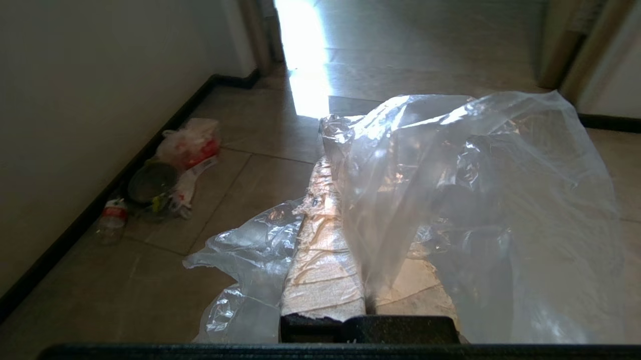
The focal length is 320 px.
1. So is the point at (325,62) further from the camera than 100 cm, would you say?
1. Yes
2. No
1.
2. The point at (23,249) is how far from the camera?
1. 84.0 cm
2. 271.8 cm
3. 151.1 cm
1.
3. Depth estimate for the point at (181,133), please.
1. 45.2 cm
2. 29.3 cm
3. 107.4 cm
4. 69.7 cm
3.
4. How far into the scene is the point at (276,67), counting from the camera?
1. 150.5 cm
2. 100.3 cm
1.
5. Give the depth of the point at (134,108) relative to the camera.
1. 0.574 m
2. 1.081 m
2.
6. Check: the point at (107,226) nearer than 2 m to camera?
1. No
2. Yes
2.
